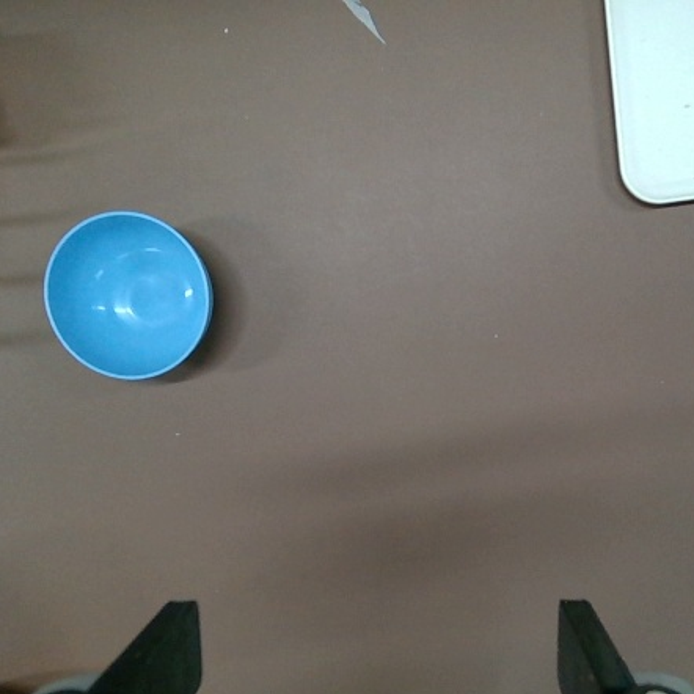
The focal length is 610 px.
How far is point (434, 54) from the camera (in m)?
0.511
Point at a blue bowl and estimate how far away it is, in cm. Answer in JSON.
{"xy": [126, 283], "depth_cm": 52.2}
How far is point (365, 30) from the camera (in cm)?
50.9
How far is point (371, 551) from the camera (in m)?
0.567
